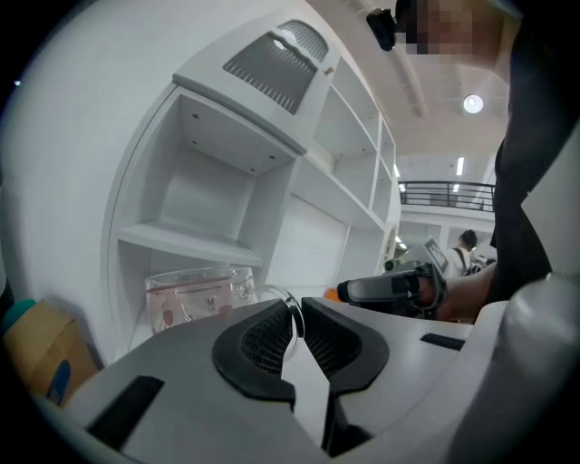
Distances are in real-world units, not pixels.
What is the distance between the spot at pixel x=410, y=174 and the spot at pixel x=331, y=107, measured point to point?
4.603 m.
Check the photo: how much farther is the spot at pixel x=331, y=107 than the spot at pixel x=188, y=241?
0.182 m.
depth from camera for the spot at pixel x=420, y=203
3.006 m.
